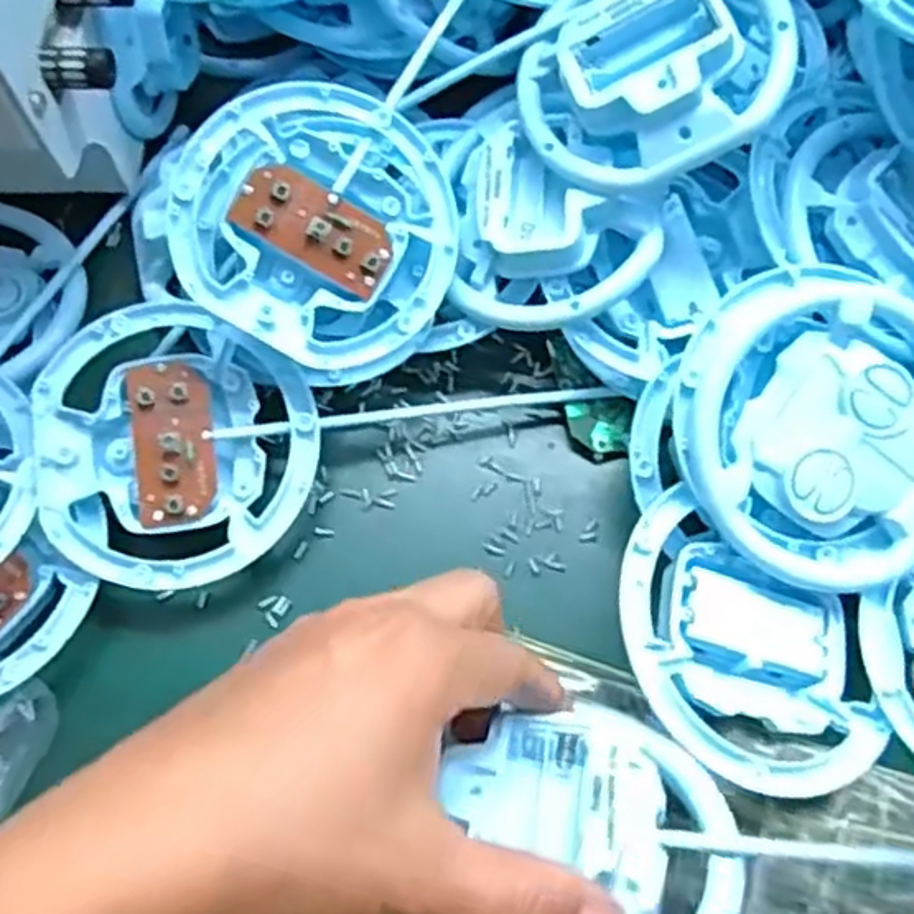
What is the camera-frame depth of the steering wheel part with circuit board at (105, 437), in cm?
37.7
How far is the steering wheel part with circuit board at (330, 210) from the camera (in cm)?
37.5
